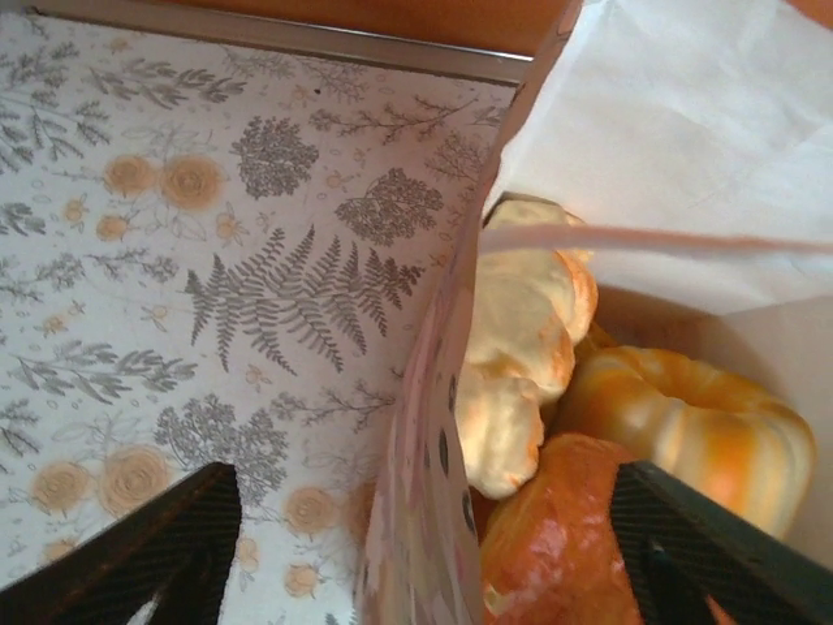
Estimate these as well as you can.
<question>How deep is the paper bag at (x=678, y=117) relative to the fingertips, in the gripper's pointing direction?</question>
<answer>Estimated 5.9 centimeters.</answer>
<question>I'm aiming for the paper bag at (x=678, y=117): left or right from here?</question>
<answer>Right for the paper bag at (x=678, y=117).</answer>
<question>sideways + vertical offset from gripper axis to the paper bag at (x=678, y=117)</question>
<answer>It's 6.1 centimeters to the right and 6.0 centimeters up in the gripper's frame.</answer>
